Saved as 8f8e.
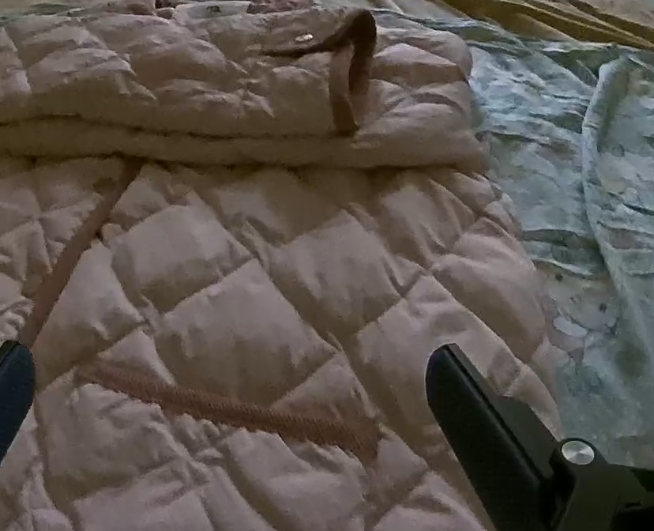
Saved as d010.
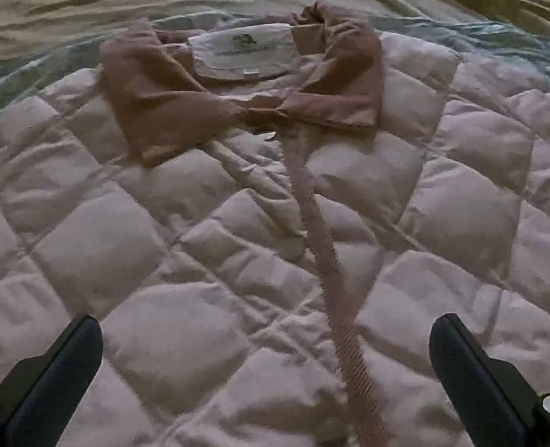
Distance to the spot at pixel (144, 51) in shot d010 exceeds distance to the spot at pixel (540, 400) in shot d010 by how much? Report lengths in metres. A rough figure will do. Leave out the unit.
0.22
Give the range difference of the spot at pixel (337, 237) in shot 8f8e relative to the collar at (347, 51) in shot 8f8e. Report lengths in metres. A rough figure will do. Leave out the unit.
-0.05
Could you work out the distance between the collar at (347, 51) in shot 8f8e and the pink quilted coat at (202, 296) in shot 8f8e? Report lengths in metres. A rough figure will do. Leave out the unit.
0.21
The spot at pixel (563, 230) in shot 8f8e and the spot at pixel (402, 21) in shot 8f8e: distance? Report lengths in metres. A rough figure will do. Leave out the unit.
0.34
